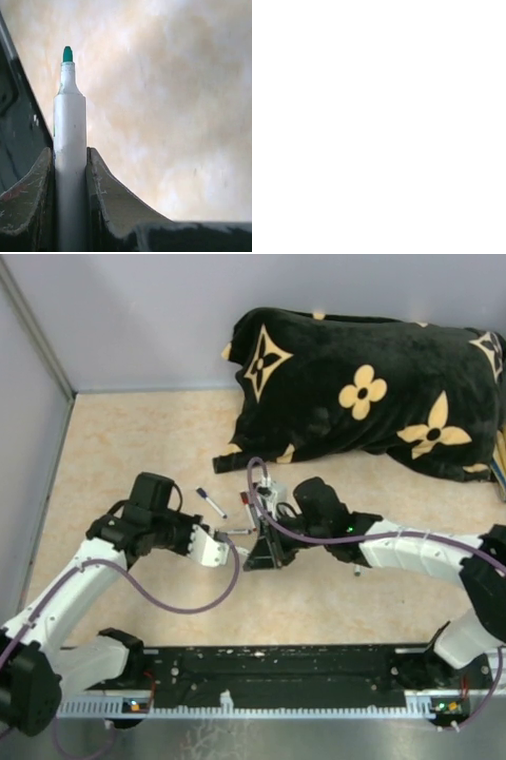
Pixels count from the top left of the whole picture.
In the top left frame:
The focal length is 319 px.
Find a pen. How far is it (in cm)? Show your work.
Location: (70, 124)
Endpoints: (55, 166), (85, 165)
Apparent span = √((85 − 55)² + (166 − 165)²) = 30 px
Real span ≈ 1.2 cm
Distance = focal length × real span / apparent span = 319 × 1.2 / 30 = 12.8 cm
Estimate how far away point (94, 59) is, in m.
0.292
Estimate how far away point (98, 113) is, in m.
0.287
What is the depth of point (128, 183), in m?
0.265
